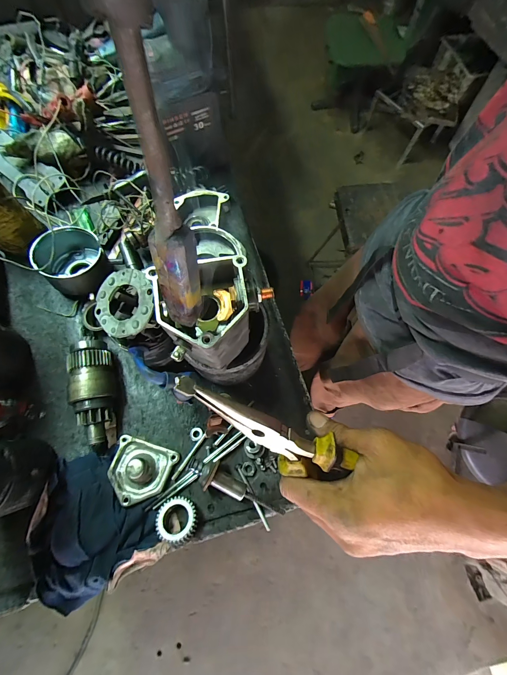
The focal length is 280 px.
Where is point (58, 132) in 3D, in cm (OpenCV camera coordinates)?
(-31.4, -33.0, 44.9)

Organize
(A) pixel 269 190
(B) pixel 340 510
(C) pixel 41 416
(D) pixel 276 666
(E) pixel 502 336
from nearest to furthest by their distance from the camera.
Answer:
1. (B) pixel 340 510
2. (E) pixel 502 336
3. (C) pixel 41 416
4. (D) pixel 276 666
5. (A) pixel 269 190

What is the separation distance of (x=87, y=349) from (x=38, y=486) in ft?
0.552

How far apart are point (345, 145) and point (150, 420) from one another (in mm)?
2022

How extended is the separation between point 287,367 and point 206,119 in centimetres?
40.7

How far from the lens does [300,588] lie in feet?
3.526

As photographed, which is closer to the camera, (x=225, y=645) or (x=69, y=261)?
(x=69, y=261)

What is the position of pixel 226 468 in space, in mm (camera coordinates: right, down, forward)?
(-36, 171, 364)

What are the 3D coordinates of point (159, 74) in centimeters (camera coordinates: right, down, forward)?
(-12.3, -34.4, 36.4)

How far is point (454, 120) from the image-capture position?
59.81 inches

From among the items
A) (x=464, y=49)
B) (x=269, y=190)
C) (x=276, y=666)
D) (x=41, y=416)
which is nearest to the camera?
(x=41, y=416)

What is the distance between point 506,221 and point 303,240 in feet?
4.410

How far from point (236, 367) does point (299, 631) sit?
1224 mm

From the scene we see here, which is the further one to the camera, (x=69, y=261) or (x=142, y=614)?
(x=142, y=614)

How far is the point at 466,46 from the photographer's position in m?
1.699

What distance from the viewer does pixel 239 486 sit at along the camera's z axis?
0.351 m

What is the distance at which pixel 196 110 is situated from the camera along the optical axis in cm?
41.6

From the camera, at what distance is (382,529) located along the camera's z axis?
18.5 cm

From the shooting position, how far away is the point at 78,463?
36.3cm

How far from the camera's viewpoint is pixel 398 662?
0.996 meters

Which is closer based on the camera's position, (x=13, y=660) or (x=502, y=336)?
(x=502, y=336)

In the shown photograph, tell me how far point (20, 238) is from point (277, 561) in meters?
1.361

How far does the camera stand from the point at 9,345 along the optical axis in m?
0.378
